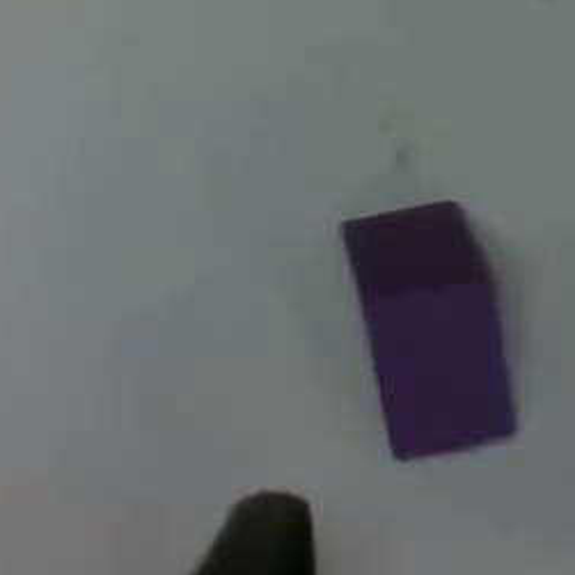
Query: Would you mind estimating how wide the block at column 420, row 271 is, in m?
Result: 0.030 m
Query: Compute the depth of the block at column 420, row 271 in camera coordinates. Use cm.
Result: 32.1 cm
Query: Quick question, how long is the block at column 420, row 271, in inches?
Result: 2.3 in
